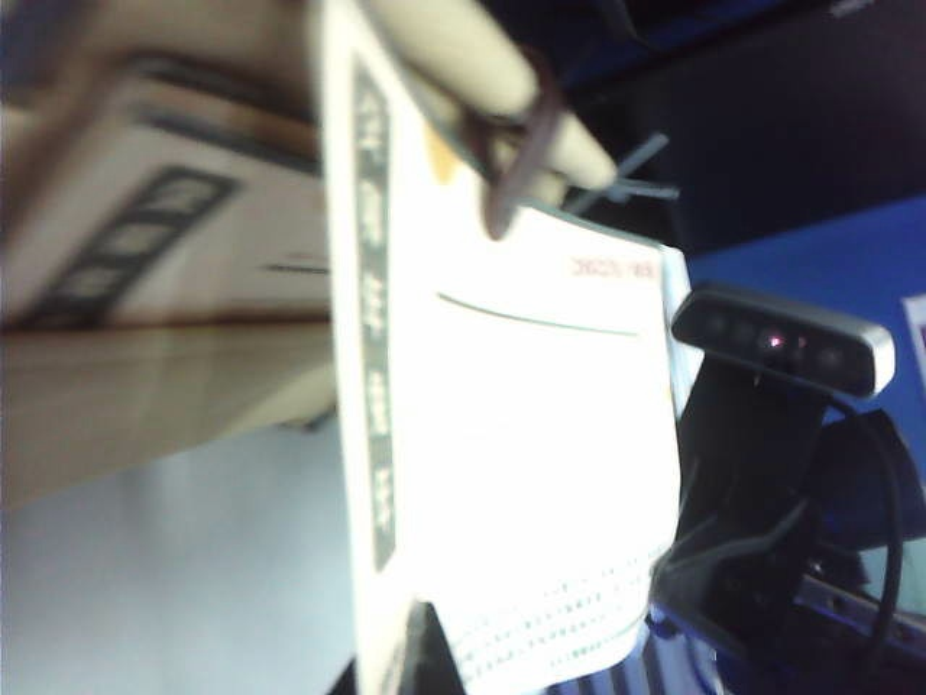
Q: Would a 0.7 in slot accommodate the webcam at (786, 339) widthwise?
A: No.
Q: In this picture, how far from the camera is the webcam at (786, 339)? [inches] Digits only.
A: 9.5
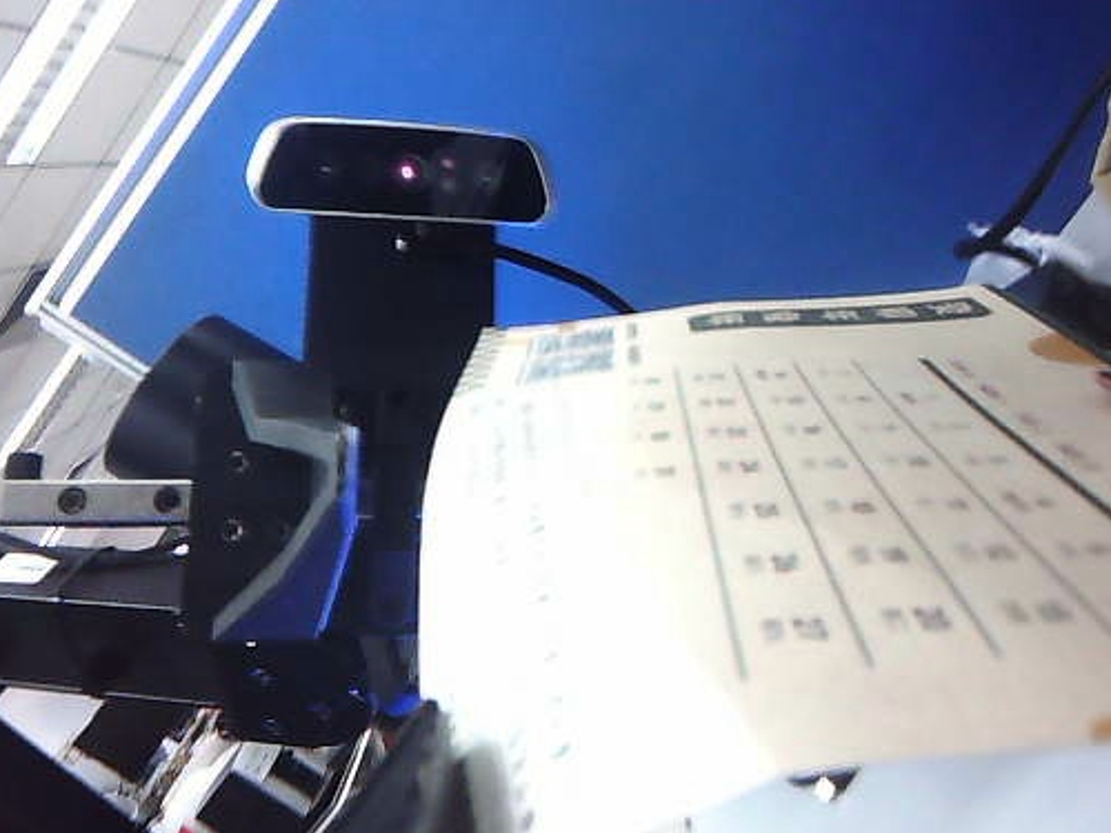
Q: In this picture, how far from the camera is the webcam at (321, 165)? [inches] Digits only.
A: 9.9
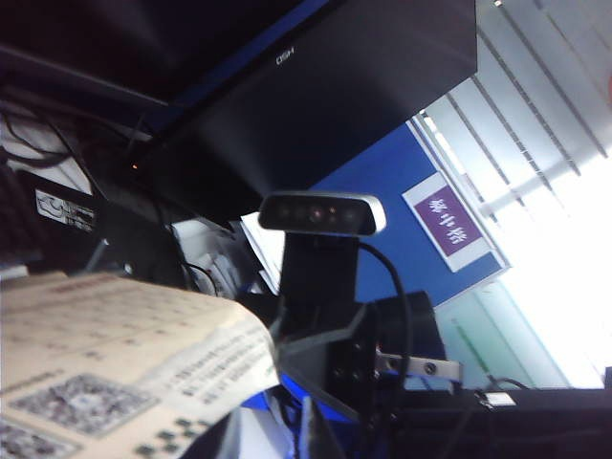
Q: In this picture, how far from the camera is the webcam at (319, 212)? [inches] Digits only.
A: 10.3
